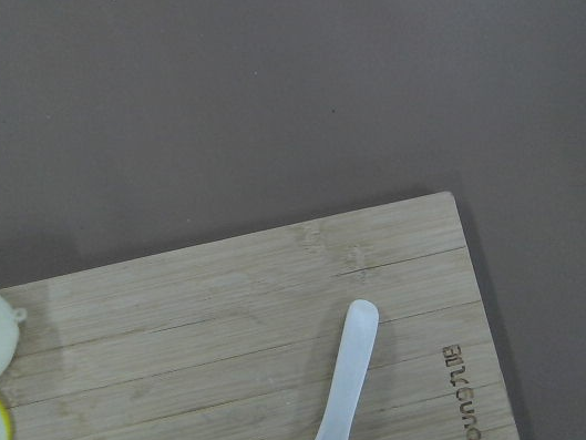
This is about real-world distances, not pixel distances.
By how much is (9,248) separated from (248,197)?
141 mm

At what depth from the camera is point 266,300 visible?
28.6 centimetres

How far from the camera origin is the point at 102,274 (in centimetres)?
28.7

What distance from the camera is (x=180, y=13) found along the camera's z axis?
325 millimetres

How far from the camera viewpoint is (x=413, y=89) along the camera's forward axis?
32.0 centimetres

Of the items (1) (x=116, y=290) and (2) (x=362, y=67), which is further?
(2) (x=362, y=67)

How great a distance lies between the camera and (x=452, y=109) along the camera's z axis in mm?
318

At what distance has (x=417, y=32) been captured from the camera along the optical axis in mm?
325

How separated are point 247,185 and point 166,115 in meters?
0.066

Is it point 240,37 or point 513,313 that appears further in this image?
point 240,37

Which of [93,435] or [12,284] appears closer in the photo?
[93,435]

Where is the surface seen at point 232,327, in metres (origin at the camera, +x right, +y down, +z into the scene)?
(-0.033, 0.059, 0.284)

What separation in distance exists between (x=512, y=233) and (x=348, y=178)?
0.104 meters

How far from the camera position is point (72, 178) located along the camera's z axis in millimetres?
309

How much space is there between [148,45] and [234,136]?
7.9 cm

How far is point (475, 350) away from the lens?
0.284 metres

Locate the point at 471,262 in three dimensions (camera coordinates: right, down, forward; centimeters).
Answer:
(10.1, 2.4, 29.1)

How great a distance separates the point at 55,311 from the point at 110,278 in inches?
1.32

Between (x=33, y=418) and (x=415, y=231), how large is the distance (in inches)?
9.08

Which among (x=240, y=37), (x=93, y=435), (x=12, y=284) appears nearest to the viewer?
(x=93, y=435)

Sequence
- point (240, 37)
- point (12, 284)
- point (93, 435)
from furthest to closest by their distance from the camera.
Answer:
point (240, 37) > point (12, 284) > point (93, 435)

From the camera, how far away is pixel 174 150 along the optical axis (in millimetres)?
312

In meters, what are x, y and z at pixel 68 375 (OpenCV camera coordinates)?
(-0.120, 0.083, 0.279)
